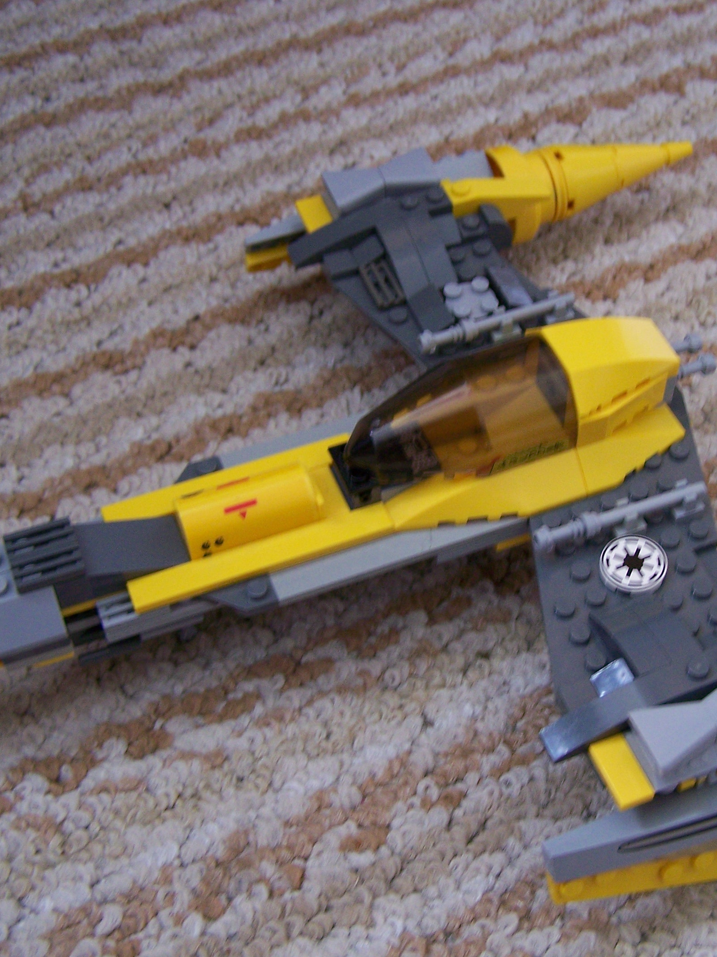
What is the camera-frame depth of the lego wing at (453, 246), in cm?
41.6
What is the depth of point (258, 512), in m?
0.331
